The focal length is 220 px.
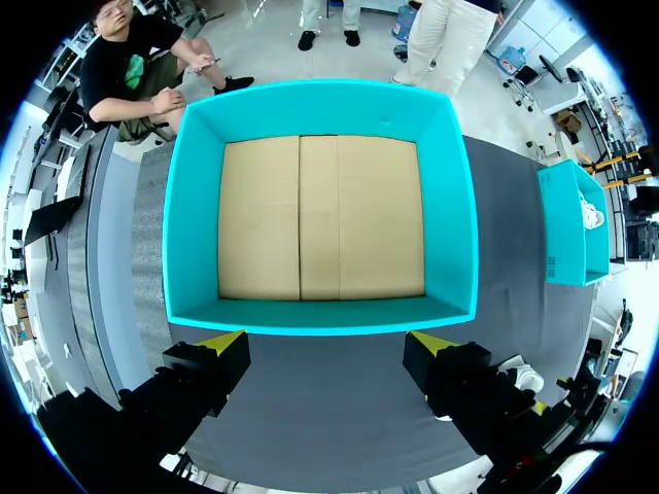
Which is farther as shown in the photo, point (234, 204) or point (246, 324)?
point (234, 204)

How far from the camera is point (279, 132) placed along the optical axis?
32.7 centimetres

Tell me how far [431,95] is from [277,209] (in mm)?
293

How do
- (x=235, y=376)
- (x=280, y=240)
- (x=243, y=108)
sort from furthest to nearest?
(x=280, y=240) > (x=243, y=108) > (x=235, y=376)

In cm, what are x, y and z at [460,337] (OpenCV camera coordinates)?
(26.2, 16.7, 34.8)

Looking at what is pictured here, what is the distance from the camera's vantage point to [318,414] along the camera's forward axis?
0.348m

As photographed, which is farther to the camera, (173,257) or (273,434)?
(273,434)

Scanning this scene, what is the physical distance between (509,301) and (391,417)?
359mm

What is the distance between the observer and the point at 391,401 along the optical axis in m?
0.348

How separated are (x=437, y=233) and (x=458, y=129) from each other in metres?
0.159

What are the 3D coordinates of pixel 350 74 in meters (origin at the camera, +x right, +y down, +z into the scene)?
(0.143, -1.112, 1.018)

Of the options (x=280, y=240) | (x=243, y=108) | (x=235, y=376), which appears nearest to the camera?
(x=235, y=376)

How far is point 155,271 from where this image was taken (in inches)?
13.81

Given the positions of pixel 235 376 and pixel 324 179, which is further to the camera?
pixel 324 179

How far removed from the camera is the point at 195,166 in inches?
10.09

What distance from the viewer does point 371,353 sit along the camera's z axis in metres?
0.348

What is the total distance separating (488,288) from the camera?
0.349m

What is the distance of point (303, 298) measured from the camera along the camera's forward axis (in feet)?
1.124

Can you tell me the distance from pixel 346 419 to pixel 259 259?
0.360 m

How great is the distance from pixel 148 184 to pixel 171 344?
1.173 feet

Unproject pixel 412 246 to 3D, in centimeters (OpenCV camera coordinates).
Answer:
(14.2, -1.0, 34.6)

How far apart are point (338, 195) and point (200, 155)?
231 mm

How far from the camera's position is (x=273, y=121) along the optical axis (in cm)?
29.3
